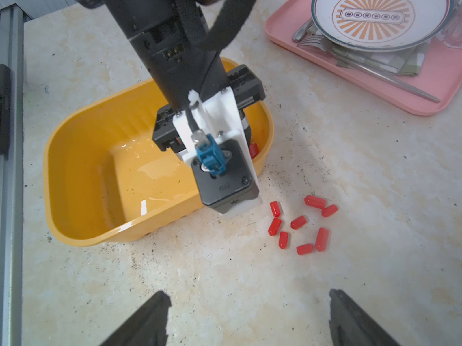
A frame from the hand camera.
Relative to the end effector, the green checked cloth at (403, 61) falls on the right.
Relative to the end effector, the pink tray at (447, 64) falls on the right.
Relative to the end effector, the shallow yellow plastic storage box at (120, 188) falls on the left.
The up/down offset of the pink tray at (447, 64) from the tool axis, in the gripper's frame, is 10.6 cm up.
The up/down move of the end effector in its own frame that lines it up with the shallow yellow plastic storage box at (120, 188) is 3.7 cm down.
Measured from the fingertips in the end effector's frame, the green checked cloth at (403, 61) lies 21.6 cm right, 10.8 cm up and 26.0 cm forward.
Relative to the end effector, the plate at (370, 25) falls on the right.
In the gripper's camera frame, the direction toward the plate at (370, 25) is up.
